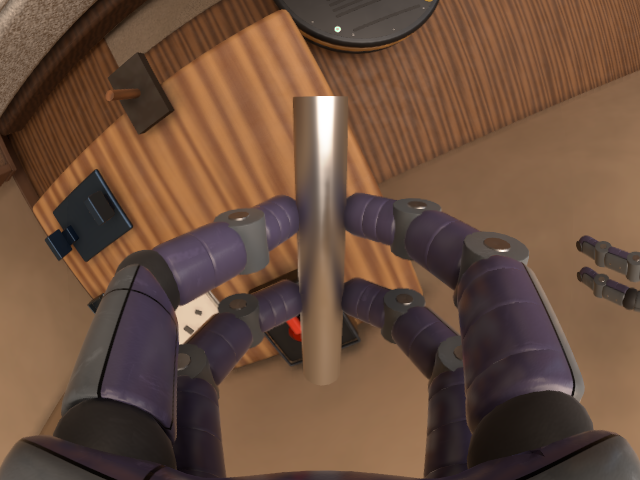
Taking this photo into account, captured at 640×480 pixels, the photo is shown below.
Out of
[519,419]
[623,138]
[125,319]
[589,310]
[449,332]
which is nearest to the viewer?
[519,419]

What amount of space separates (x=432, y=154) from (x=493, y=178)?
43.0 cm

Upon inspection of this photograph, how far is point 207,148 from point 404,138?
972 mm

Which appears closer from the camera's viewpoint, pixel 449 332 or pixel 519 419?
pixel 519 419

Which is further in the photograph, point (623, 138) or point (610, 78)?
point (610, 78)

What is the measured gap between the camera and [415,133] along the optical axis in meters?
1.253

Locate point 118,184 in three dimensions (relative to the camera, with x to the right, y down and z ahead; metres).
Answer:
(-0.380, -0.105, 0.521)

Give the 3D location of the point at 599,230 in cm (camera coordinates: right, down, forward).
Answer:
(58.4, -2.0, 49.6)

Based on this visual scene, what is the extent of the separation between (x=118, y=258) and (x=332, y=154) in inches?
25.24

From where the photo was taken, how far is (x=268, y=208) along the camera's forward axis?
0.126 m

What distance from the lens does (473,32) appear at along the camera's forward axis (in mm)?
1052

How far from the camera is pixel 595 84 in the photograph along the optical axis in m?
1.093

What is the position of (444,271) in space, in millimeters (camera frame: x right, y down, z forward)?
(39, 10, 96)

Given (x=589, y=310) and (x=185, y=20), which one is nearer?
(x=589, y=310)

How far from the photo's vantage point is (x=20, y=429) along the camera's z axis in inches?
29.57

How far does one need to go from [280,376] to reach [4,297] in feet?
4.582

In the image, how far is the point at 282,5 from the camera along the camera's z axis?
0.823 m

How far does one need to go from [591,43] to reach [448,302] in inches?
64.53

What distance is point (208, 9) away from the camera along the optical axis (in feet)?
3.330

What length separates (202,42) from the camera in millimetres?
1076

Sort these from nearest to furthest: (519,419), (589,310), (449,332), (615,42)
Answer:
(519,419) → (449,332) → (589,310) → (615,42)

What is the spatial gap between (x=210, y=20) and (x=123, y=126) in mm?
887

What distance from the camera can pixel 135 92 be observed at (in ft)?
1.338
